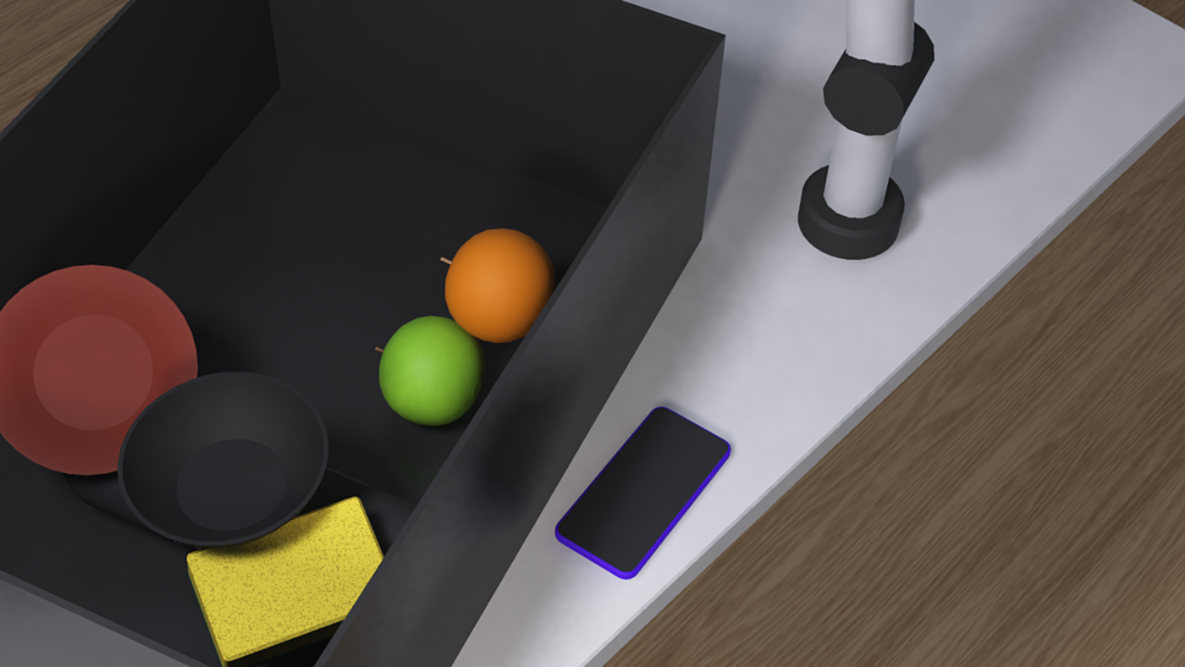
Is pixel column 229, row 187 nearer the camera than pixel column 450, row 664, or is it the reverse? Answer: pixel column 450, row 664
How far away does the plate at column 86, row 364 sit from the point where this was shot, in m? Answer: 1.23 meters
distance camera the phone at column 642, row 493
(Unit: m) Answer: 1.31 meters
Work out how far pixel column 931, row 344 is from the camera's viewpoint. (Unit: m) Answer: 1.43 meters
Range to the bowl at column 223, row 459, in m? Answer: 1.18 meters
